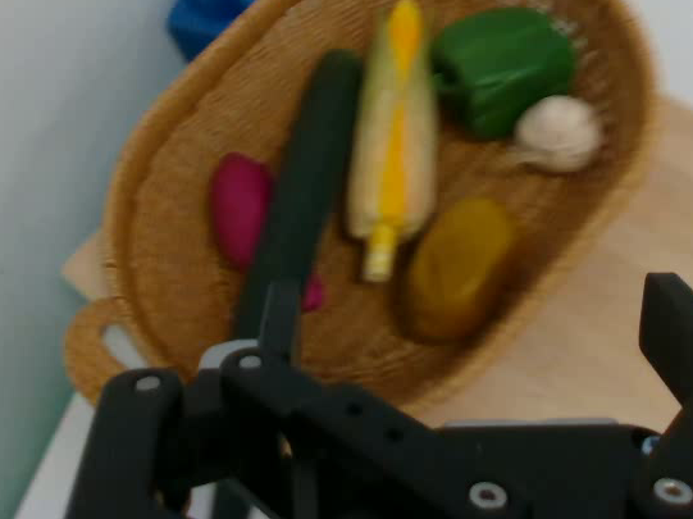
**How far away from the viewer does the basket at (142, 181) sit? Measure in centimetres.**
50 centimetres

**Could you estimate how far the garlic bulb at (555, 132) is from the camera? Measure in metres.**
0.47 metres

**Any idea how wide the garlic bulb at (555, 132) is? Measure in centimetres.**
5 centimetres

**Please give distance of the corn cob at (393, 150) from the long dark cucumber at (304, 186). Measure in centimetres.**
6 centimetres

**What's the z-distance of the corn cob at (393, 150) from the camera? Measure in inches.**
19 inches

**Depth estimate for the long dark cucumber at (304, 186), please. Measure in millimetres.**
460 millimetres

